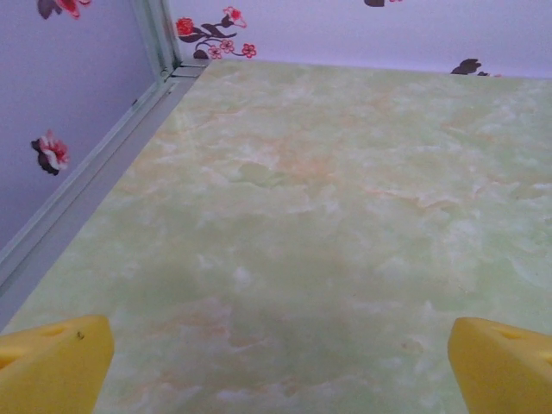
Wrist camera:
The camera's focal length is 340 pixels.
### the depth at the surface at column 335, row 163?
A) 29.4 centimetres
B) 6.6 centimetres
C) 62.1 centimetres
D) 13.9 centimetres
A) 29.4 centimetres

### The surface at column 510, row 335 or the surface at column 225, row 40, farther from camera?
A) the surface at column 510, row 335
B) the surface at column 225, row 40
B) the surface at column 225, row 40

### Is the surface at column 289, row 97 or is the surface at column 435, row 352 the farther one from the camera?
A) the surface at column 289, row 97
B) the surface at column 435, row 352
A) the surface at column 289, row 97

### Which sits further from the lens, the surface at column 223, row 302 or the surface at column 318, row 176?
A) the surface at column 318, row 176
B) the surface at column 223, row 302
A) the surface at column 318, row 176

